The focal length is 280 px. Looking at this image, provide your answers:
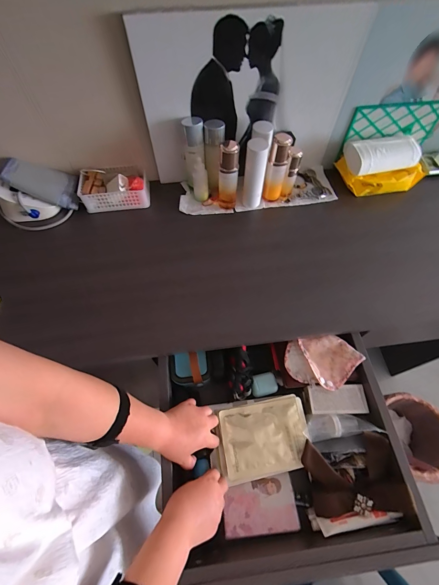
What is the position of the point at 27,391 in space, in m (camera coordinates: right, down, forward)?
(-0.185, 0.095, 0.273)

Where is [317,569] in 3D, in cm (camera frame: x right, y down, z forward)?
(14.7, 41.5, 42.4)

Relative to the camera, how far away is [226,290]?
618 mm

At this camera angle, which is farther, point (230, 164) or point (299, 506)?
point (230, 164)

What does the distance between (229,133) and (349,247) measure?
15.27 inches

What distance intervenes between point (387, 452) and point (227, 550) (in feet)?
1.055

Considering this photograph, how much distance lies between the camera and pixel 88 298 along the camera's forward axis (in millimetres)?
617

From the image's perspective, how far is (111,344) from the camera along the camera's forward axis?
56.4 cm

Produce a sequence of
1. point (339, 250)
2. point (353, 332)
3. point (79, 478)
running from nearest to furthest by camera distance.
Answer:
1. point (79, 478)
2. point (353, 332)
3. point (339, 250)

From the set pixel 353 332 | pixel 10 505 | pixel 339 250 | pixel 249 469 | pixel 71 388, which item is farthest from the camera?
pixel 339 250

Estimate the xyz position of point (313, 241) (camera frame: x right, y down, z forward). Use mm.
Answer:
(222, -120, 668)

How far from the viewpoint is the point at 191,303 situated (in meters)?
0.599

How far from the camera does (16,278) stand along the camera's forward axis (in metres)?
0.641

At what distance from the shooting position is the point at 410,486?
46.8 cm

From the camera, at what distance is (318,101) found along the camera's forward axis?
25.03 inches

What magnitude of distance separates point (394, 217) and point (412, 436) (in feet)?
2.781

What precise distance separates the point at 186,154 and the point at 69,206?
1.052ft

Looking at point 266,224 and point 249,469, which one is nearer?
point 249,469

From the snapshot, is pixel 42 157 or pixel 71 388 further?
pixel 42 157

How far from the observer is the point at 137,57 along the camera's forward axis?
1.912ft

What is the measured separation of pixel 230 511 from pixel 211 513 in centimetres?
9.7

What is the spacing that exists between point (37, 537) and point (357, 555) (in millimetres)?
456

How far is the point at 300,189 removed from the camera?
0.757 metres
